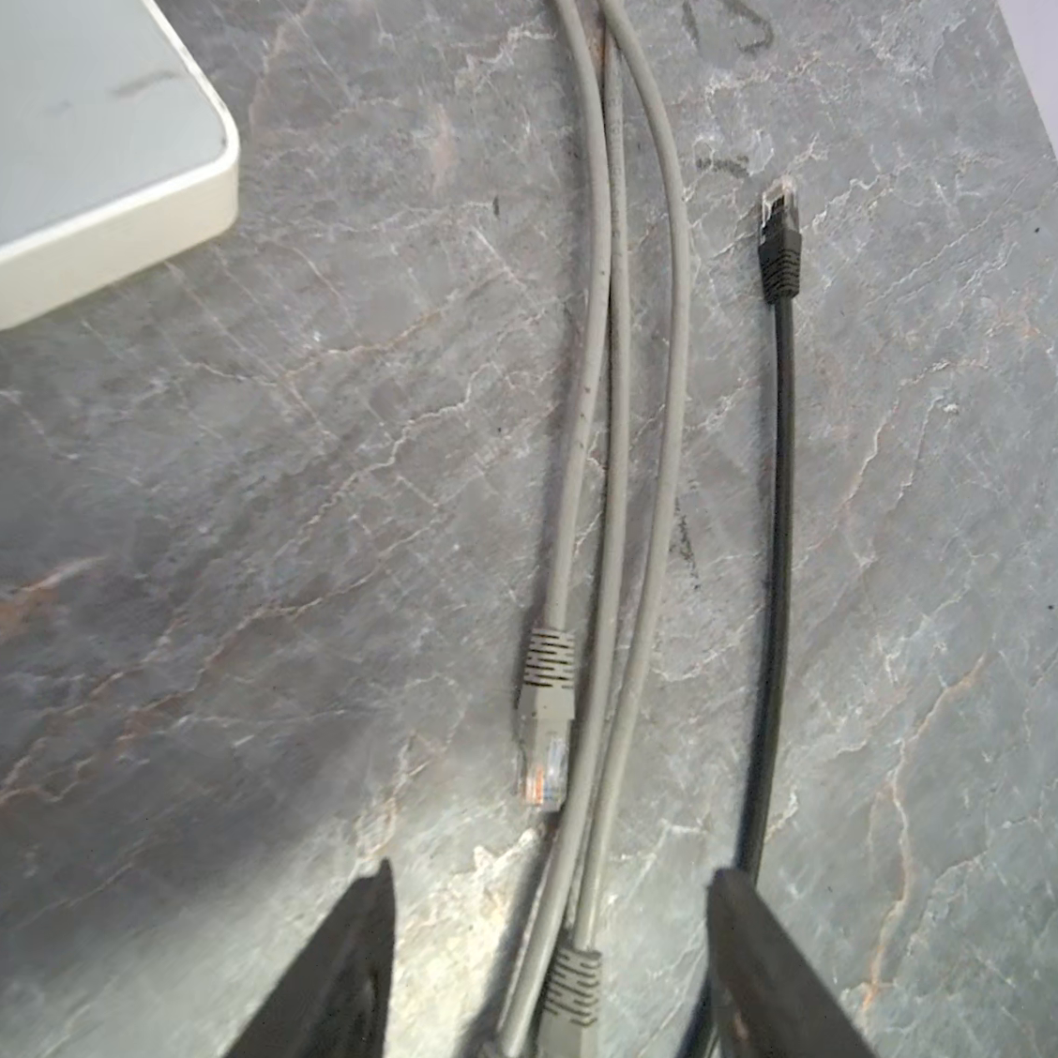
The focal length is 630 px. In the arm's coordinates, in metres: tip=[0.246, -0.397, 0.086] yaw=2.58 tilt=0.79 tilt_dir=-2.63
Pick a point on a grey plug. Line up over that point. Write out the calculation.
Grey plug: pixel (571, 988)
Spot straight below the gripper: (404, 830)
Offset right in the image ≈ 0.040 m
Offset up in the image ≈ -0.036 m
Image right, in the arm's axes = (cos(yaw), sin(yaw)) = (cos(2.58), sin(2.58)) = (-0.846, 0.533)
Image up, in the arm's axes = (-sin(yaw), cos(yaw)) = (-0.533, -0.846)
Move = offset right × image right + offset up × image up = 0.040 × (-0.846, 0.533) + (-0.036) × (-0.533, -0.846) = (-0.015, 0.052) m
Target = tip + move = (0.246, -0.397) + (-0.015, 0.052) = (0.231, -0.345) m
Distance to move = √((-0.015)² + 0.052²) = 0.054 m
Lined up before the move (within 0.02 m)? 0.054 ≥ 0.02, so no
